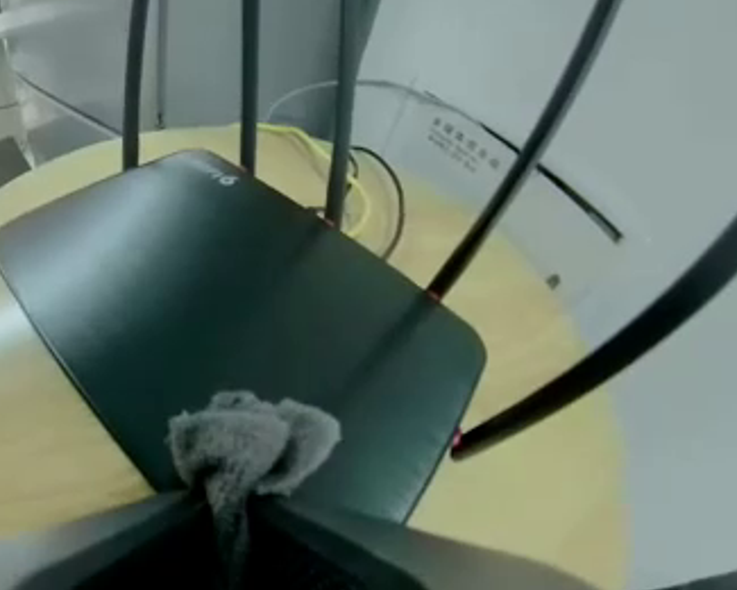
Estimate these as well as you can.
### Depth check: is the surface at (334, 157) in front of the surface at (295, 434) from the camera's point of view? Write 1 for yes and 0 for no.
0

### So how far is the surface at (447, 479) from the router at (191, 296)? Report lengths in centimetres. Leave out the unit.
17.4

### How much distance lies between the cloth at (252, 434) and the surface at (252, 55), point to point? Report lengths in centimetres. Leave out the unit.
23.0

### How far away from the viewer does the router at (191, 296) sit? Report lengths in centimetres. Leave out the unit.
14.4

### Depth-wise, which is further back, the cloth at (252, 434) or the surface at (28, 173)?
surface at (28, 173)

